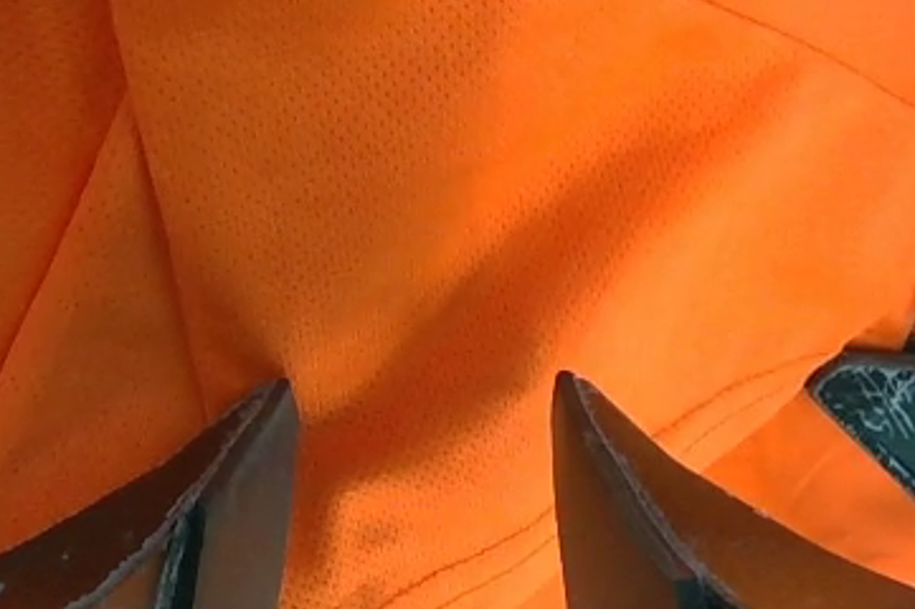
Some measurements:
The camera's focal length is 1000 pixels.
Measured left/right from the fingertips, the orange cloth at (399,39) sits 2 millimeters left.
Only counting the approach direction, the orange cloth is forward of the fingertip plane by 19 millimeters.
